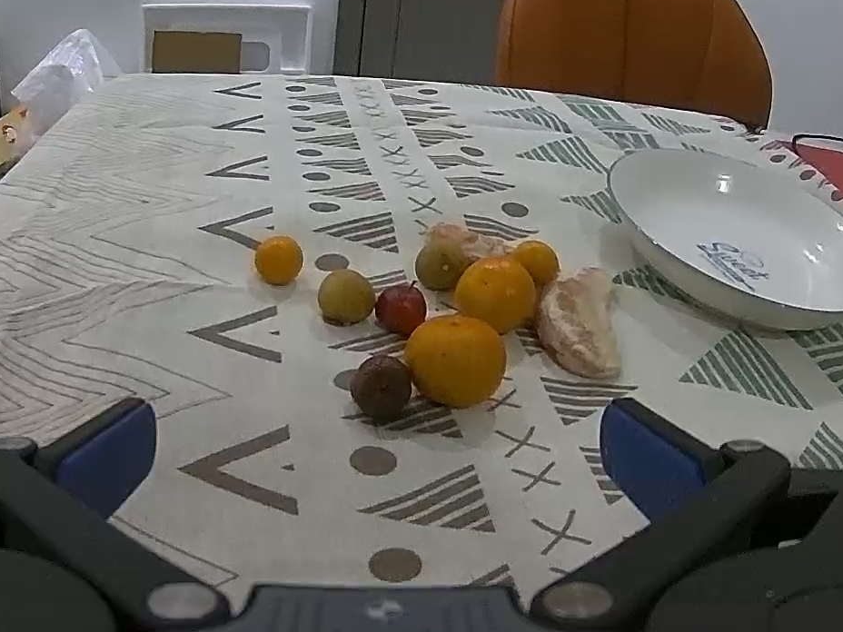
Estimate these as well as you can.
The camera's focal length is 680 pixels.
Q: Looking at the front of a transparency of this image, is the small red fruit at [401, 307] on the left or right of the peeled pomelo segment?
A: left
Q: Which direction, right or left, would you tug the peeled pomelo segment to get it farther from the middle of the image?
A: right
